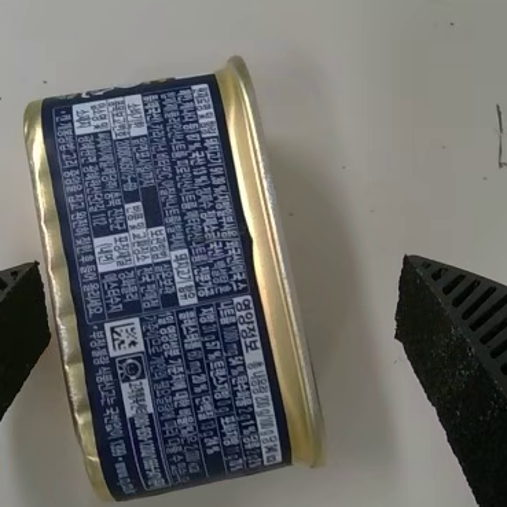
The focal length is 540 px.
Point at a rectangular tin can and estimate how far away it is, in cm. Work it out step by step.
Location: (180, 283)
Opposite edges: (128, 88), (210, 481)
Apparent size = sqrt((210 - 128)^2 + (481 - 88)^2) = 401 px
Actual size ≈ 8.8 cm
Depth = focal length * actual size / apparent size = 540 * 8.8 / 401 = 11.9 cm
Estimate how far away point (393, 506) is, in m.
0.169
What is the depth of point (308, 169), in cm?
17.7
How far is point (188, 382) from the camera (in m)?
0.112
